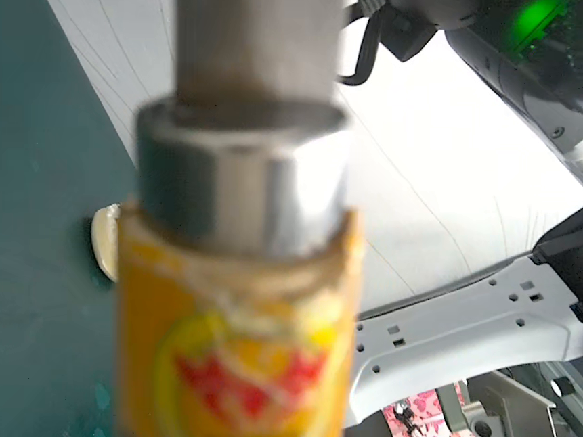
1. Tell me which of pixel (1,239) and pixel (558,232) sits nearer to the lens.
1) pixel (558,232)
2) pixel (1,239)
2)
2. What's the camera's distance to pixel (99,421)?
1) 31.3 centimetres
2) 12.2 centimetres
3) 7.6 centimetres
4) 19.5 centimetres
1)
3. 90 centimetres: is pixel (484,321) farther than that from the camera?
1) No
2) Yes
1)
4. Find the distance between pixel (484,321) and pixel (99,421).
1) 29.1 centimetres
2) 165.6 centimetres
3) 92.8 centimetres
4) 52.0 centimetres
1)
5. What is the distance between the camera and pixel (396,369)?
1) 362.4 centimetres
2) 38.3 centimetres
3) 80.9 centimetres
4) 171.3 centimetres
2)
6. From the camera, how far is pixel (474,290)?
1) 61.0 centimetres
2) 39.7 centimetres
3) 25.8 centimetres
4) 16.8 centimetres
2)
